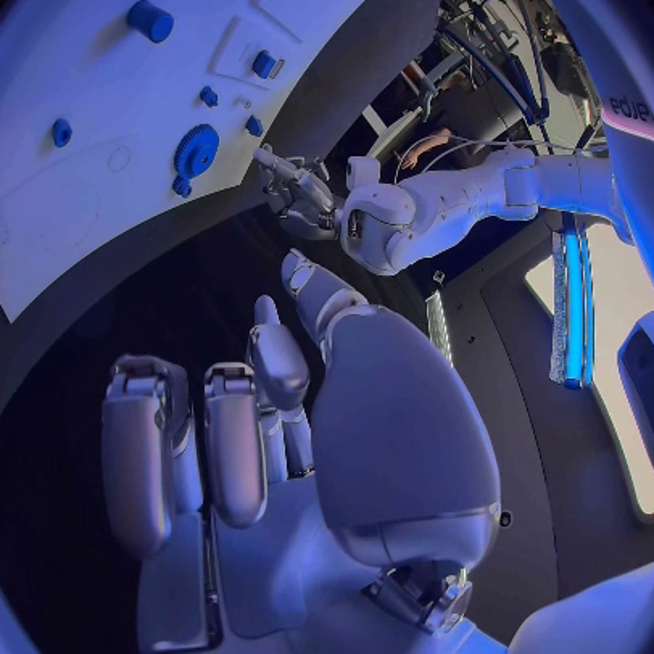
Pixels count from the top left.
[request] Depth to the surface at (430, 298), please. Answer in a sentence.
[reply] The photo places the surface at (430, 298) at a depth of 113 inches.
[request] When you look at this photo, can you tell me which of the two, the surface at (187, 184) or the surface at (160, 229), is positioned farther away from the camera that took it? Answer in a sentence.
[reply] Of the surface at (187, 184) and the surface at (160, 229), the one with the larger depth is the surface at (160, 229).
[request] Estimate the distance from the camera to the surface at (295, 124). Answer in a sentence.
[reply] The estimated depth of the surface at (295, 124) from the camera is 15 inches.
